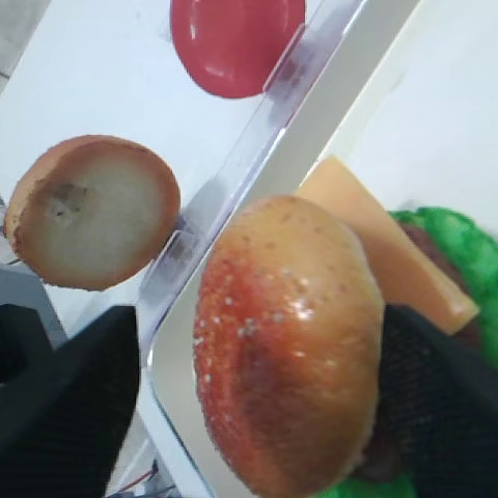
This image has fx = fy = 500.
planar gripper move to the patty:
4 centimetres to the right, 6 centimetres down
forward reach from fingertips to the patty:
2 centimetres
